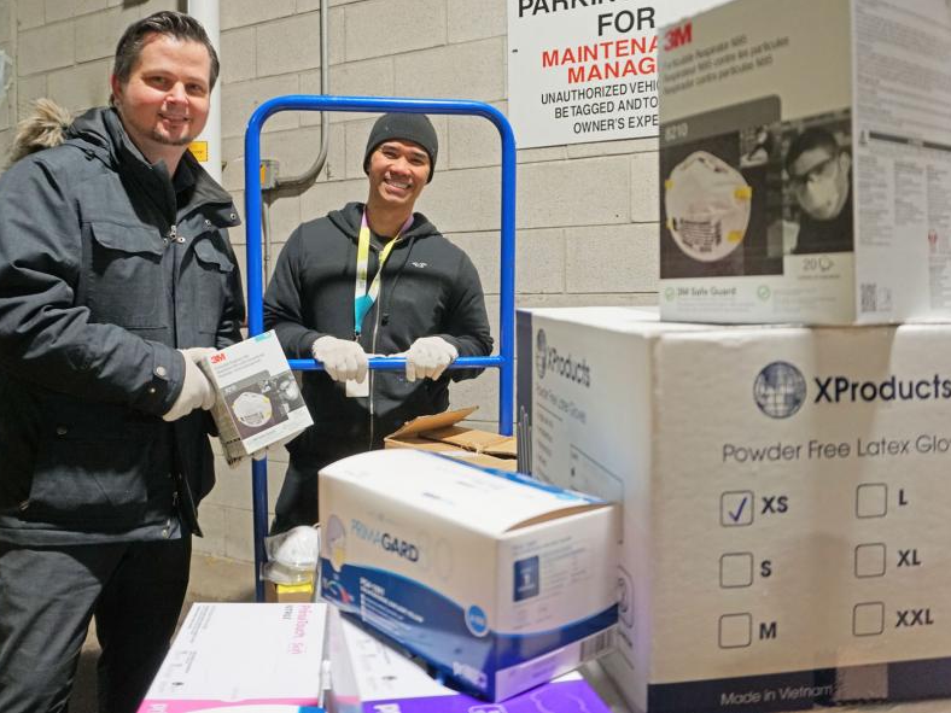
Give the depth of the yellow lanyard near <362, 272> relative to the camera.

approximately 7.1 feet

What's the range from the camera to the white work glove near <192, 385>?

approximately 5.3 feet

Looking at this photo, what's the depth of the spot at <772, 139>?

approximately 3.2 feet

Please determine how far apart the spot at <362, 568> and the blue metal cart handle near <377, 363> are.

approximately 2.4 feet

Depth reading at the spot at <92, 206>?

approximately 5.3 feet

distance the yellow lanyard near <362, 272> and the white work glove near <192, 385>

approximately 2.1 feet

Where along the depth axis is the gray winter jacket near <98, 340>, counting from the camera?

approximately 5.1 feet

